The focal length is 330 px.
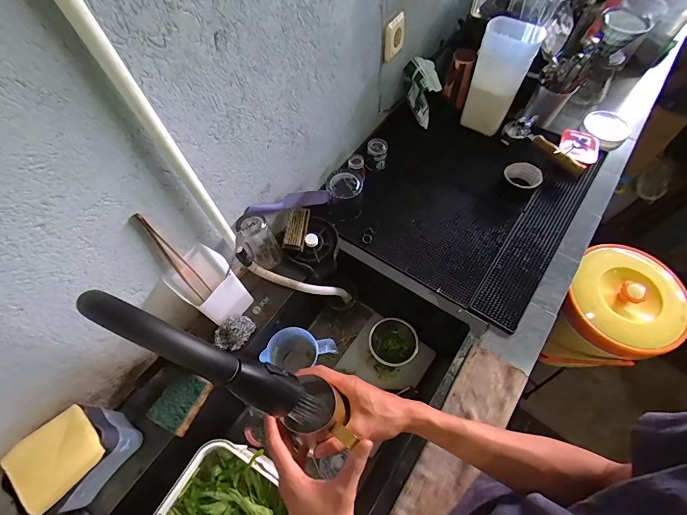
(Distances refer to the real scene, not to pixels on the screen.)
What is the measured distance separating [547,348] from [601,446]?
2.952ft

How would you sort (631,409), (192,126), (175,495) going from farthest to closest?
(631,409)
(175,495)
(192,126)

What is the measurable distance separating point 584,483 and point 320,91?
72.8cm

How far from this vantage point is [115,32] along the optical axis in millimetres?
341

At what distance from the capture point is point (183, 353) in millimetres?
294

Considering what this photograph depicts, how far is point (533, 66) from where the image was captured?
80.6 centimetres

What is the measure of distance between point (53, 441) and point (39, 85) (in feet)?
1.581

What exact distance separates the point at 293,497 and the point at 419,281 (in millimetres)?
477

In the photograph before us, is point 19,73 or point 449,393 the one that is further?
point 449,393

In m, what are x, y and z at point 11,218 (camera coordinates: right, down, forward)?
(-0.340, -0.040, 0.340)

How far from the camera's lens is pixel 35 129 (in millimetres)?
324

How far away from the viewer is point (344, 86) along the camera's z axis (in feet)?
2.337

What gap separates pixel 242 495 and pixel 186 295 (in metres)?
0.367

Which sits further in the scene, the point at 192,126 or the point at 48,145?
the point at 192,126

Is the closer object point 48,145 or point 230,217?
point 48,145

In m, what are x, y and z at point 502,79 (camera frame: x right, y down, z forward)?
(0.372, -0.414, 0.792)

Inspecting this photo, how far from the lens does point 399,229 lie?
0.773 metres

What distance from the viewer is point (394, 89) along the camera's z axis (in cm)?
89.0

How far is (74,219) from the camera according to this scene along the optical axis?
393mm

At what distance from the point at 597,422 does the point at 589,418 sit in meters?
0.034

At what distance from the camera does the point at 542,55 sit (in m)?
0.776

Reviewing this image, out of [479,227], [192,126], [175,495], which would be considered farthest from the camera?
[479,227]

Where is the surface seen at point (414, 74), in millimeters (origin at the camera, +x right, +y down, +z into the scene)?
(181, -467, 867)
